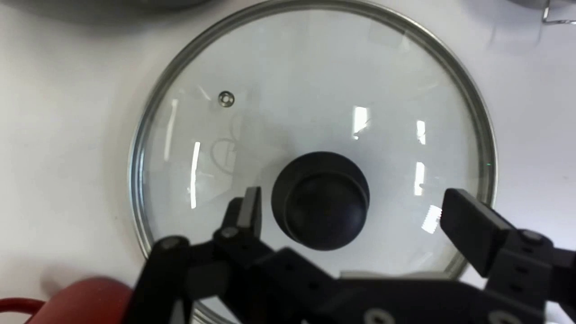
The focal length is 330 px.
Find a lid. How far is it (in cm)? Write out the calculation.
Location: (321, 75)
Opposite edges: (144, 113), (495, 157)
Size in the image = √((495 - 144)² + (157 - 113)²) = 354 px
Real size ≈ 25.0 cm
Distance = focal length · real size / size in the image = 330 · 25.0 / 354 = 23.3 cm
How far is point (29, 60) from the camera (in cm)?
22.0
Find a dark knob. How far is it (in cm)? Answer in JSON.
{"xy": [321, 192], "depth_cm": 19.4}
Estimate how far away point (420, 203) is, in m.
0.244
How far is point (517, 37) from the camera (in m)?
0.230
